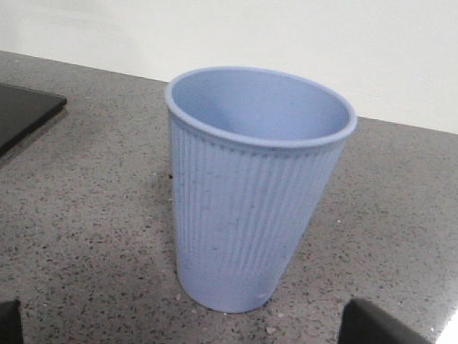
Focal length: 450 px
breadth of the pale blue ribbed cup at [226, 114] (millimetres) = 67
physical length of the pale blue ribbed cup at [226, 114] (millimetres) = 118
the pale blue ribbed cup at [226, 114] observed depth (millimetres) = 229
